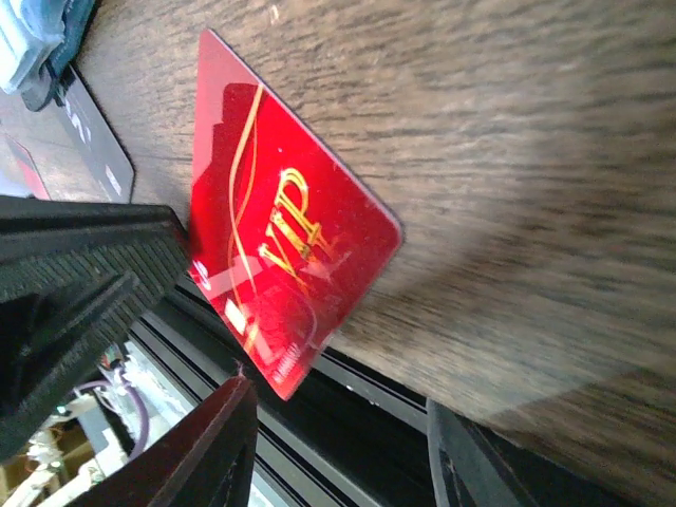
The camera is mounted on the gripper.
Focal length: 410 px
1. A time-of-flight sensor at the camera times light round trips. Which gives the shorter round trip: the black card at pixel column 98, row 138 or the red VIP credit card at pixel column 280, row 243?
A) the black card
B) the red VIP credit card
B
2. Is the list [the red VIP credit card at pixel column 280, row 243, the black card at pixel column 98, row 138] already sorted by image x from largest to smallest, with x growing rightward?
A) no
B) yes
B
